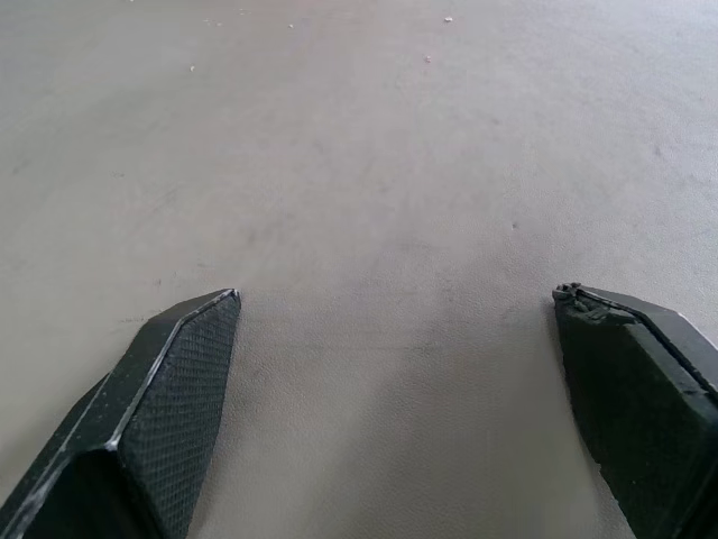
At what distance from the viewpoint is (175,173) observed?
13.1cm

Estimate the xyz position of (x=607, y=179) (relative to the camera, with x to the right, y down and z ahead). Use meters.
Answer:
(0.071, -0.025, 0.123)

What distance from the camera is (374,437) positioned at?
88 millimetres

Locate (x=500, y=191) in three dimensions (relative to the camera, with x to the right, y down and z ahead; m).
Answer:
(0.041, -0.022, 0.122)

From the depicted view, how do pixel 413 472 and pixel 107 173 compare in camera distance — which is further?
pixel 107 173

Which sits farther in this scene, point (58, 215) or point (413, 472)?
point (58, 215)

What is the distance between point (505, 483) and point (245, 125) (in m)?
0.121

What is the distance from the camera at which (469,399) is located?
0.092m

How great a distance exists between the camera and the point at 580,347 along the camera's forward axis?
8.3cm

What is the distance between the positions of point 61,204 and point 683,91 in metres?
0.193

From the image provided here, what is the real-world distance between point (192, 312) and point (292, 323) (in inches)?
1.17

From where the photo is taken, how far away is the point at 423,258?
11.1 centimetres

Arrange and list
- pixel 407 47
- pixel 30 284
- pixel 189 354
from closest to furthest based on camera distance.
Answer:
pixel 189 354, pixel 30 284, pixel 407 47

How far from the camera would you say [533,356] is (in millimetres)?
97

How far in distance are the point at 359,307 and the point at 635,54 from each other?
0.133 m

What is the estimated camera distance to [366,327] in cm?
10.2

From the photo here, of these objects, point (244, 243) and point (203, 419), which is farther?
point (244, 243)

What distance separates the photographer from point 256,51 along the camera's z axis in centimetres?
16.2

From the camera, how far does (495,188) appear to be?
12.3cm

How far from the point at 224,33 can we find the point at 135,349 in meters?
0.145

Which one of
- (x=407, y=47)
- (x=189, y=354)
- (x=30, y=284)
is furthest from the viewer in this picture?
(x=407, y=47)

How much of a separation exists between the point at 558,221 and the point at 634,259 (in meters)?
0.020

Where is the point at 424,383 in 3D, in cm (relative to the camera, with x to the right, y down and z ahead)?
(1.5, 2.4, 9.4)
